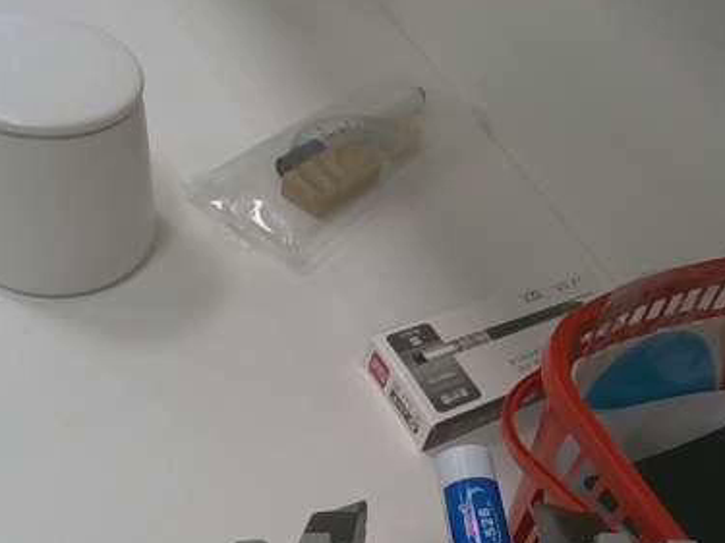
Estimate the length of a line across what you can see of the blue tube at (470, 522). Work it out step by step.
Physical span ≈ 1.4 cm
Edge pixels: (450, 527), (502, 516)
Span in the image = √((502 - 450)² + (527 - 516)²) = 53 px
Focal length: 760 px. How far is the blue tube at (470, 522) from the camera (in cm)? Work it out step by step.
Distance from the camera = focal length × physical span / span in the image = 760 × 1.4 / 53 = 20.1 cm
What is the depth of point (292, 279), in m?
0.404
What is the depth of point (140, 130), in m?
0.335
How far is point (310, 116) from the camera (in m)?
0.498
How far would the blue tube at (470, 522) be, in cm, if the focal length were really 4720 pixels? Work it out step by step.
Distance from the camera = focal length × physical span / span in the image = 4720 × 1.4 / 53 = 124.7 cm
